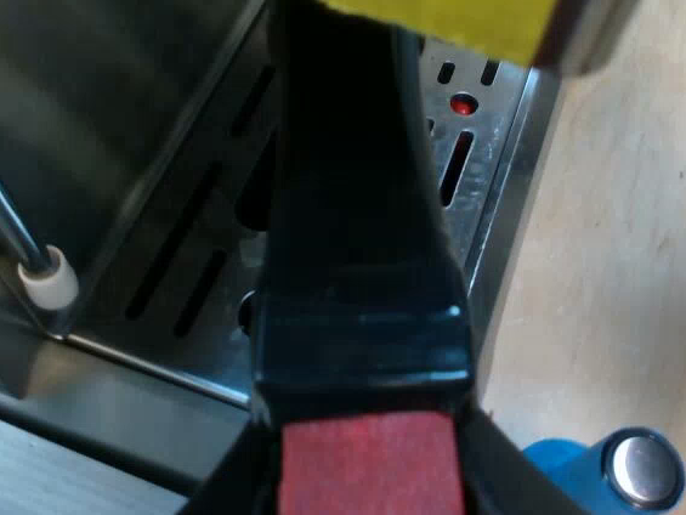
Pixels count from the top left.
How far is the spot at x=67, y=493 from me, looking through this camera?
204mm

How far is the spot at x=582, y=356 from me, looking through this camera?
294mm

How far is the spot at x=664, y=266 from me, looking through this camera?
320mm

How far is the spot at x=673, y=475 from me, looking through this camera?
203mm

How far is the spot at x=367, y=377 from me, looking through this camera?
79mm

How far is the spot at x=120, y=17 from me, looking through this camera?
208mm

